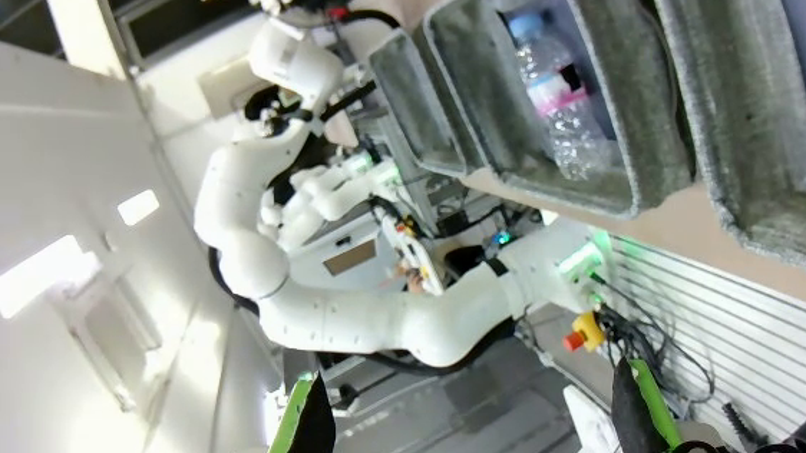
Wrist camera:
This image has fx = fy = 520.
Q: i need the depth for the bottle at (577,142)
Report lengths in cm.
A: I'd say 48.3 centimetres.
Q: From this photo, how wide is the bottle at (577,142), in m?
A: 0.050 metres wide.
